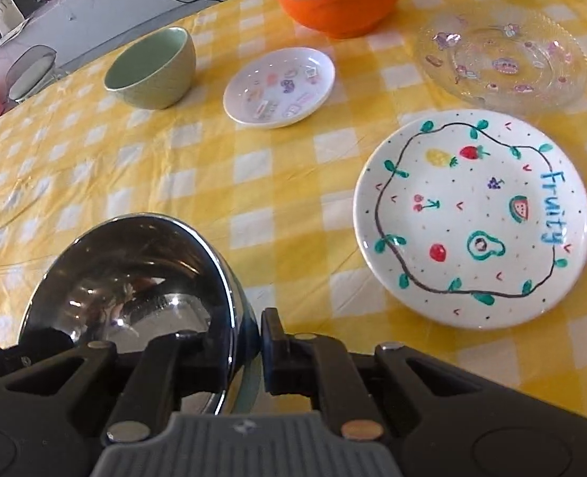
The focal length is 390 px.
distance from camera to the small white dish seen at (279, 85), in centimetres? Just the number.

31.9

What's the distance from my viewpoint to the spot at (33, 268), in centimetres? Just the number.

31.0

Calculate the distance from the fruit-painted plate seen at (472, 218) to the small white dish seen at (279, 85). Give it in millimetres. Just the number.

196

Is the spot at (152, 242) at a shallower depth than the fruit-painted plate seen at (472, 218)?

Yes

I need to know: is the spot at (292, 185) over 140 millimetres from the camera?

Yes

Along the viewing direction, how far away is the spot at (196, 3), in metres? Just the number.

1.397

